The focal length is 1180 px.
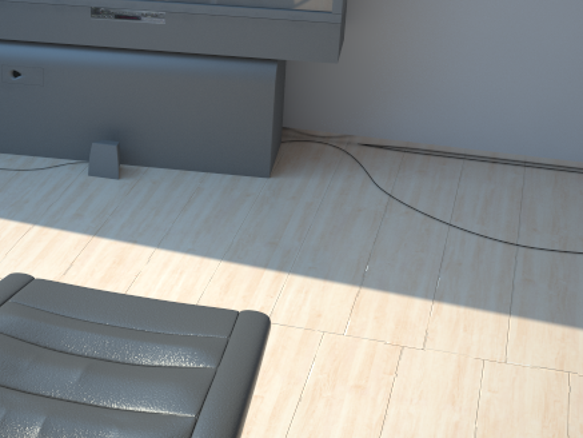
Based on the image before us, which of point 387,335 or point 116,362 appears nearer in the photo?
point 116,362

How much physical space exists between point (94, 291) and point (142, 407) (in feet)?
1.55

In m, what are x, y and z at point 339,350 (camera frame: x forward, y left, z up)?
(3.74, -0.15, -0.41)

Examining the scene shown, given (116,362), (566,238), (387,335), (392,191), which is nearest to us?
(116,362)

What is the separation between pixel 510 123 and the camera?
509cm

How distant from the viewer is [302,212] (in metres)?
4.61

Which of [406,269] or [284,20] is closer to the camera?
[406,269]

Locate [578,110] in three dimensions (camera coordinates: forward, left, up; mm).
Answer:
(5013, -1157, 440)

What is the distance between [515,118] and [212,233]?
146 cm

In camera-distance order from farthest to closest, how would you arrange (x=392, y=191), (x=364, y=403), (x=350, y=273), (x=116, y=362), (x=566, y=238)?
1. (x=392, y=191)
2. (x=566, y=238)
3. (x=350, y=273)
4. (x=364, y=403)
5. (x=116, y=362)

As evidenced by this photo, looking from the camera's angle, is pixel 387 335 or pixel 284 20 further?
pixel 284 20

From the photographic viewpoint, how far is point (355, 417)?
3419 millimetres

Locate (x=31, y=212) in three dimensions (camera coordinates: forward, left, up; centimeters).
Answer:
(448, 100, 2)

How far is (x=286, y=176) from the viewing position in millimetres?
4915

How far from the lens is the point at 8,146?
4.97 m

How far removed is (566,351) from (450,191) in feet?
3.91

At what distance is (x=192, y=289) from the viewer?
159 inches

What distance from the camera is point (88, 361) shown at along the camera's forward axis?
93.0 inches

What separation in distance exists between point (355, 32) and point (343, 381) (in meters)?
1.95

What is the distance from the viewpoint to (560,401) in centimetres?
357

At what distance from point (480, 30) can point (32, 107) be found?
6.12 ft

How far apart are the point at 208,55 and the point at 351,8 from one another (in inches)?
26.2

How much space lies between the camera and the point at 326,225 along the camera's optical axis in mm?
4529
